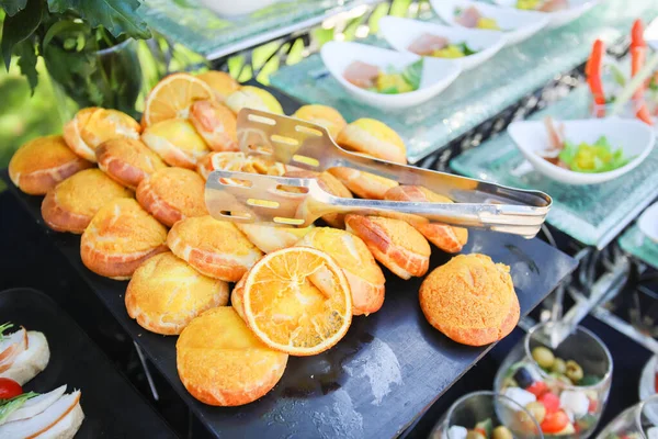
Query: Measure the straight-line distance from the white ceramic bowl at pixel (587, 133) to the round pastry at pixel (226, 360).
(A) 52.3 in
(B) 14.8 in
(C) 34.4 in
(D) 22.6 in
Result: (B) 14.8 in
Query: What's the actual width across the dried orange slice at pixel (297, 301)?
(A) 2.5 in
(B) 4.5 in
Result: (A) 2.5 in
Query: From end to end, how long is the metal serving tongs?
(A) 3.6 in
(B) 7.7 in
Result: (B) 7.7 in
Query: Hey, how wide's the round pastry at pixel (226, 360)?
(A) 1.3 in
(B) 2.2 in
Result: (B) 2.2 in
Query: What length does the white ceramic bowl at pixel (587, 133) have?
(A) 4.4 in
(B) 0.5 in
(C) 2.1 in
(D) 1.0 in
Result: (A) 4.4 in
